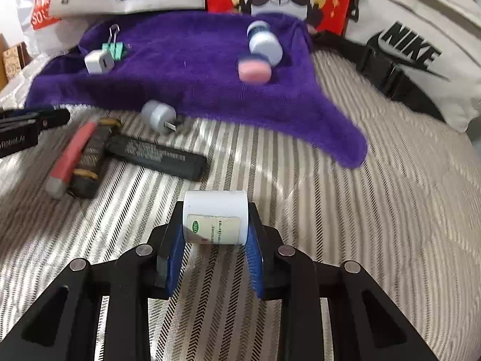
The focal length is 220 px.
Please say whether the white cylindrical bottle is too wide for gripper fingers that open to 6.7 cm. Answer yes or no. no
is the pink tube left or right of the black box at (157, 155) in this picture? left
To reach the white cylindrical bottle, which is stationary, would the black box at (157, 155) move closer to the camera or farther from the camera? closer
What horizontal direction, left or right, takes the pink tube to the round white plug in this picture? right
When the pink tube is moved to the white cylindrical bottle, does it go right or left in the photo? right
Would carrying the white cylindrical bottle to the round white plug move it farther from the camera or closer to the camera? farther
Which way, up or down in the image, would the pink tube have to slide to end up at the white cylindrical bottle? down
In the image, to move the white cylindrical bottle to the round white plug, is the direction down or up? up
